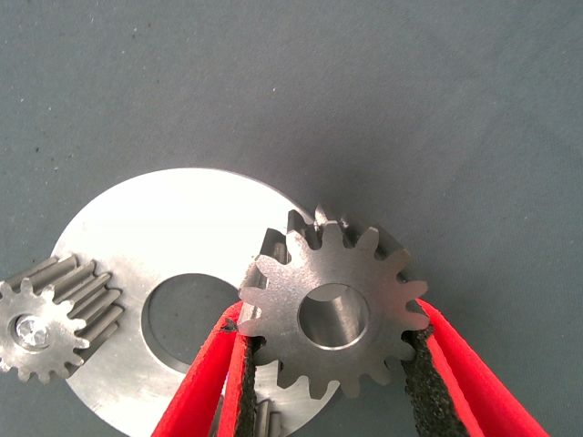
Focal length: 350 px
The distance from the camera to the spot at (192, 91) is 140mm.
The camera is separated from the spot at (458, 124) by 147mm.
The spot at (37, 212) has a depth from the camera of 150mm.
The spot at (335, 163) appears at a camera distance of 148mm.
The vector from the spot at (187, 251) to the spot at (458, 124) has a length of 126mm.
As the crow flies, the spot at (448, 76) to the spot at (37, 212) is 184mm.
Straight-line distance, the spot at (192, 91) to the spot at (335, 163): 65mm.
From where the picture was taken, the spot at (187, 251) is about 147mm away.
